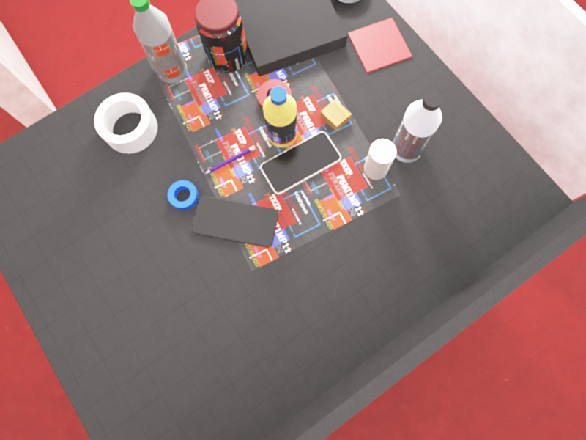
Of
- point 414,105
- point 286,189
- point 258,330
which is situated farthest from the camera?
point 286,189

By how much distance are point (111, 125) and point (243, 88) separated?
0.281 m

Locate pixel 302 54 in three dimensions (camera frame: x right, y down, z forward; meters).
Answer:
(0.019, -0.344, 0.942)

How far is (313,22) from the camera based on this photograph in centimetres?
95.1

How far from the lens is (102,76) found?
69.07 inches

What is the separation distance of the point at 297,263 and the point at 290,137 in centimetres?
24.5

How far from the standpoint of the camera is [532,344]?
146.0 cm

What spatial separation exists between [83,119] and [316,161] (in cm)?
49.5

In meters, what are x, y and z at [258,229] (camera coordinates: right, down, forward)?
(-0.066, 0.019, 0.863)

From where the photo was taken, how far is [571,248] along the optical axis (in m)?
1.540

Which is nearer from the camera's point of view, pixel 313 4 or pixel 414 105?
pixel 414 105

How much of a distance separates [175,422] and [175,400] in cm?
3.7

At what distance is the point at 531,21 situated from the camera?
3.049 feet

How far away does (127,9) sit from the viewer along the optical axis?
183.5cm

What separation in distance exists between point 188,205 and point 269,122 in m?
0.221

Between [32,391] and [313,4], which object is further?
[32,391]

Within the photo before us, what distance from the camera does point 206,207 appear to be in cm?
87.7

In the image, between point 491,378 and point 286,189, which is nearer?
point 286,189

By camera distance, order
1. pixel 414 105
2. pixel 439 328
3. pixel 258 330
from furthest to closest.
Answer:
pixel 258 330 → pixel 414 105 → pixel 439 328

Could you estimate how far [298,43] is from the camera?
938mm

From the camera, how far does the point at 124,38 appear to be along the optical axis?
1798mm

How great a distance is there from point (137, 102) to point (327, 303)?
53.9cm

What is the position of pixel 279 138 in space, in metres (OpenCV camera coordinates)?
(-0.026, -0.157, 0.878)
